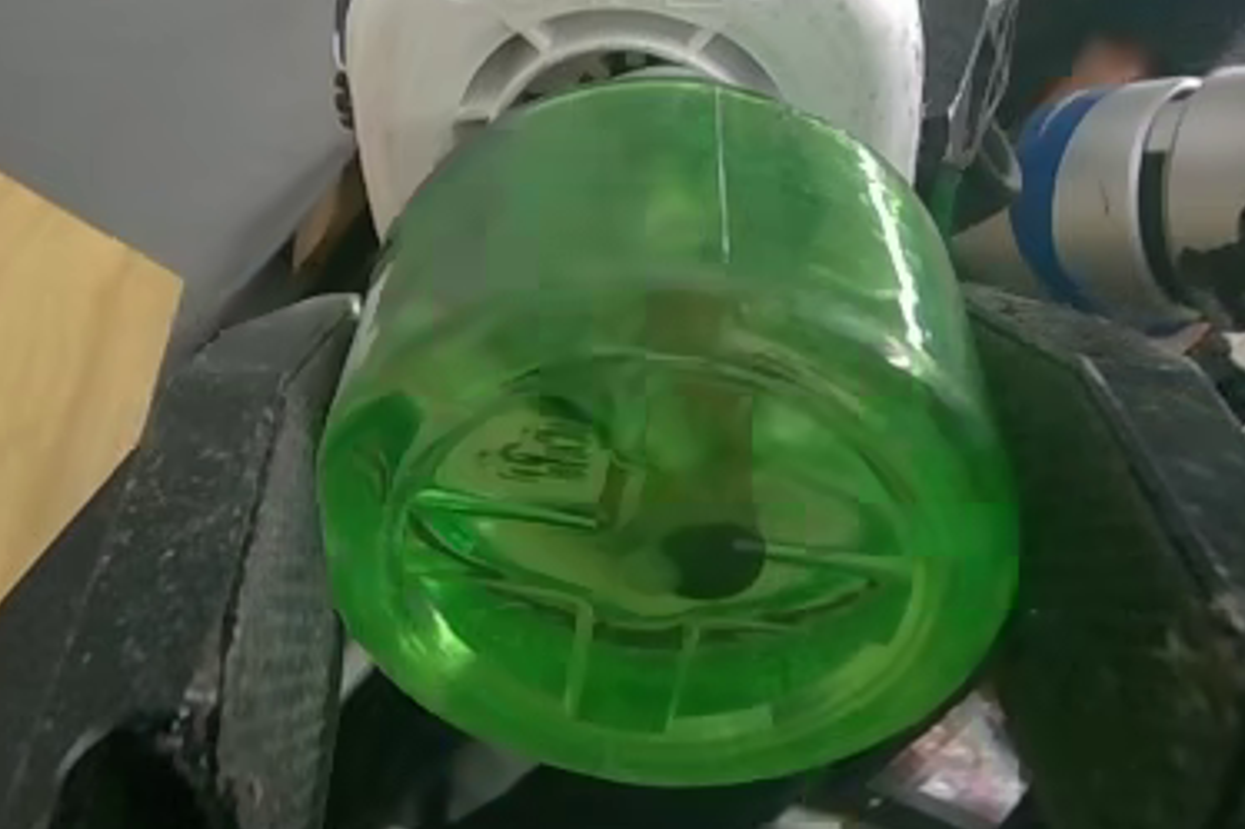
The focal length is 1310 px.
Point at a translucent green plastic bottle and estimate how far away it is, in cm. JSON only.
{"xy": [667, 494], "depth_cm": 8.4}
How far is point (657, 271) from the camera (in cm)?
7.8
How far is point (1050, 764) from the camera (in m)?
0.078
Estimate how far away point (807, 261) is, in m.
0.082
